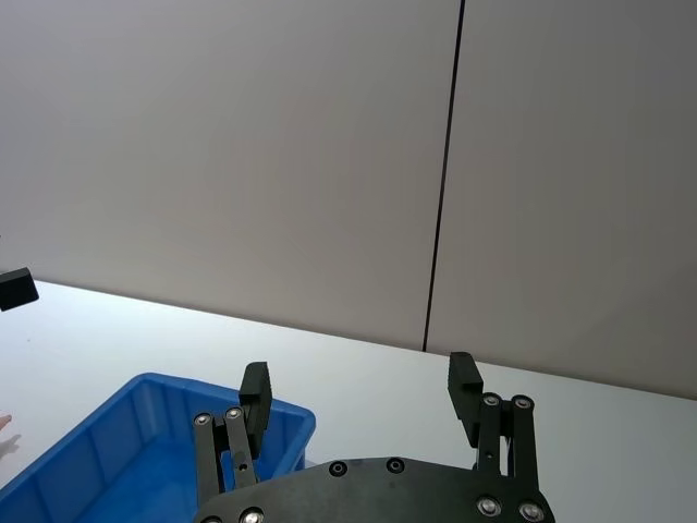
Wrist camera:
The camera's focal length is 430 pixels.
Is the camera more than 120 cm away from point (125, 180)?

No

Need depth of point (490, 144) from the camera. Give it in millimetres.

458 mm

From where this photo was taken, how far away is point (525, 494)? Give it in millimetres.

95 mm

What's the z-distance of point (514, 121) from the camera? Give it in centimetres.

44.3 cm

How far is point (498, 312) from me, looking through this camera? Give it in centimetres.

52.8 cm

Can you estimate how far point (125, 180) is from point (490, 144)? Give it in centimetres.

50.3 cm

